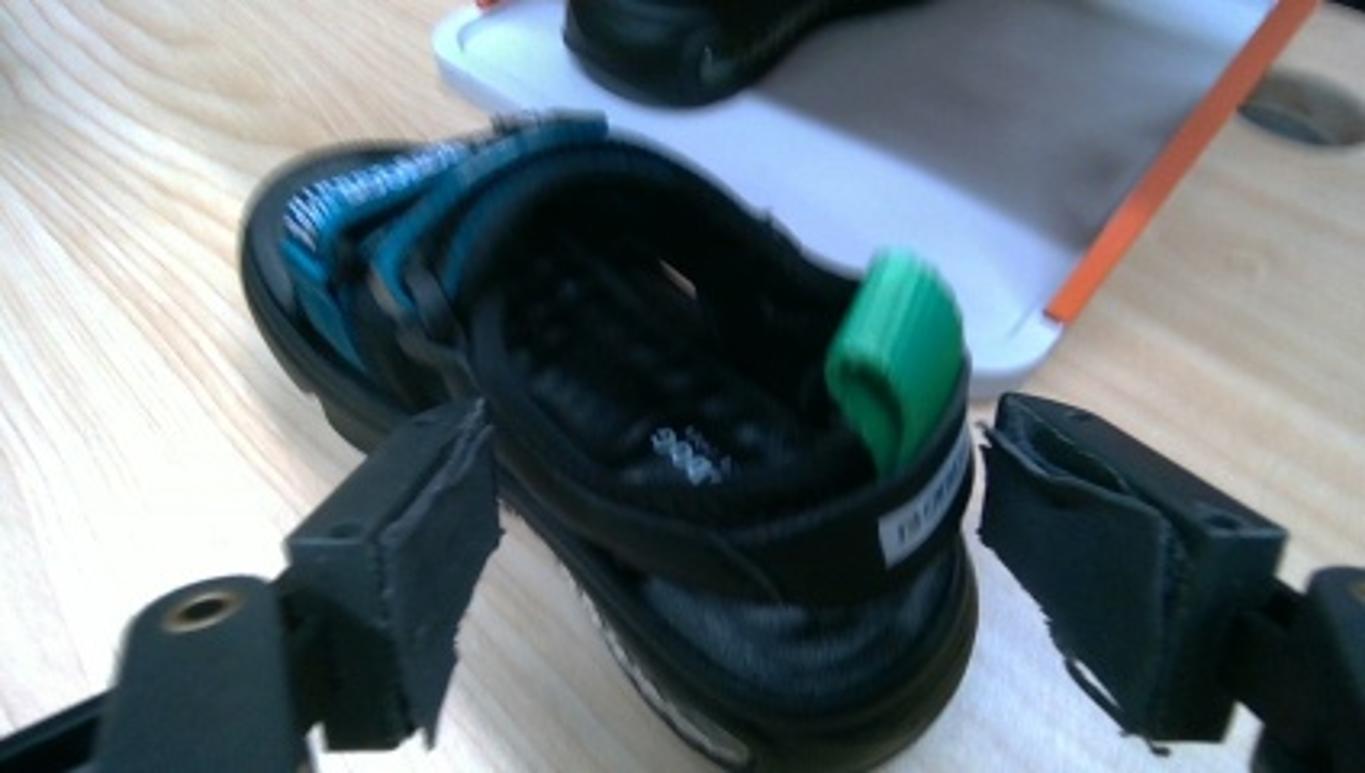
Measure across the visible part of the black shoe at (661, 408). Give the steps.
True size ≈ 17.7 cm
Edges: (369, 149), (962, 675)
Size in pixels = sqrt((962 - 369)^2 + (675 - 149)^2) = 793 px
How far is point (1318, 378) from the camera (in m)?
0.19
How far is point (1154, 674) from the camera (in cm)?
6.9
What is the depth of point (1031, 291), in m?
0.19
